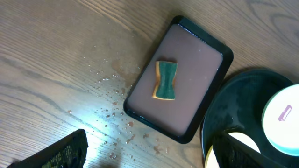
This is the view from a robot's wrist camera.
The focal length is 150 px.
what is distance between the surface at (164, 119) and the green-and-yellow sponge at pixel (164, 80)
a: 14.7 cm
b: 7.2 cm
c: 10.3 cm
c: 10.3 cm
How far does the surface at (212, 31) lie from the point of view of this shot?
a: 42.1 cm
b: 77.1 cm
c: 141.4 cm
a: 42.1 cm
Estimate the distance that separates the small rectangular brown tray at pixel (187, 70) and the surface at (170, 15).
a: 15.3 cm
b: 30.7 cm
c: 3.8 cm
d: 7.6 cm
a: 15.3 cm
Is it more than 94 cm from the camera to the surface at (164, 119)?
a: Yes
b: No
b: No
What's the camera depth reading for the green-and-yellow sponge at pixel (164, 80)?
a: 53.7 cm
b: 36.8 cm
b: 36.8 cm
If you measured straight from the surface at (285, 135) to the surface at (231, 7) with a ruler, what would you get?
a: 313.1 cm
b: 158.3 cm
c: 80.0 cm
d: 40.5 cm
d: 40.5 cm
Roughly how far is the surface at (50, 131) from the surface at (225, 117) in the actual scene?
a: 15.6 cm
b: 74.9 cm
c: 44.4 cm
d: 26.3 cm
c: 44.4 cm
